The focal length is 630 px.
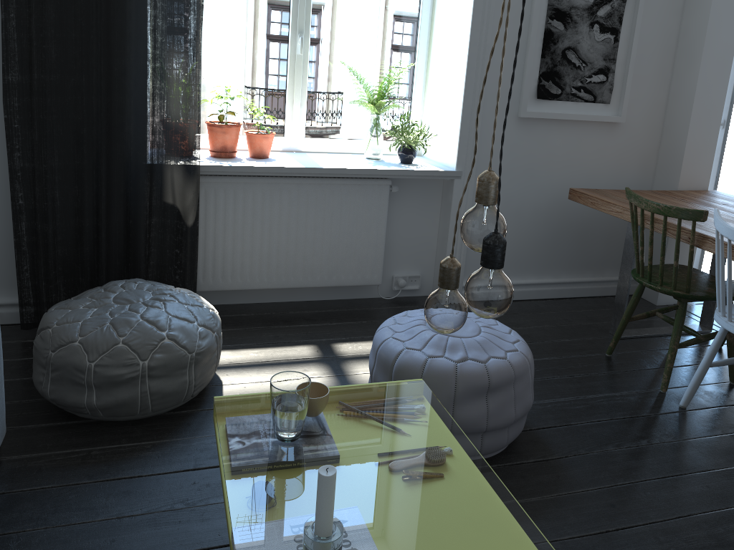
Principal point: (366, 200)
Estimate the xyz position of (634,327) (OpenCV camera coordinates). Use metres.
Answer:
(1.46, 0.70, 3.44)

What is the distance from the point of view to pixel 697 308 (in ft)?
12.5

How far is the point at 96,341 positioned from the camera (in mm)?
2130

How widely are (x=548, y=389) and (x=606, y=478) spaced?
59 cm

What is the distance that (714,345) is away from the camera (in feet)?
8.33

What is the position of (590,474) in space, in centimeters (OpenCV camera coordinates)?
(75, 93, 213)

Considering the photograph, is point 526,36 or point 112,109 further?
point 526,36

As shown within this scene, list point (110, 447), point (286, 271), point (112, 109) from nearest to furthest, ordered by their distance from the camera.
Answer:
1. point (110, 447)
2. point (112, 109)
3. point (286, 271)

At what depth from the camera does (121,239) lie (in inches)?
113

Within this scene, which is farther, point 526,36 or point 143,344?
point 526,36

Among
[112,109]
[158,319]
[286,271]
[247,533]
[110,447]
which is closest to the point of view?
[110,447]

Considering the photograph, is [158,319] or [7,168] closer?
[158,319]

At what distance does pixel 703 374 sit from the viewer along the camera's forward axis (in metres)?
2.56

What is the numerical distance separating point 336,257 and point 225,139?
2.77ft

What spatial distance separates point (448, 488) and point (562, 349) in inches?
281

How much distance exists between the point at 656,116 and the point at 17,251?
3461mm

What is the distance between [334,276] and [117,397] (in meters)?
1.44

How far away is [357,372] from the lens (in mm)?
2705

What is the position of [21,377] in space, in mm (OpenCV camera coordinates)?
(-1346, 695, 2462)

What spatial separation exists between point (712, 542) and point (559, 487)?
0.44 meters

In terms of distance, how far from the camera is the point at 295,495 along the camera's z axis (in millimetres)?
10173

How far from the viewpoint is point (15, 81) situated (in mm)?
2590

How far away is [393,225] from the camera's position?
352 cm
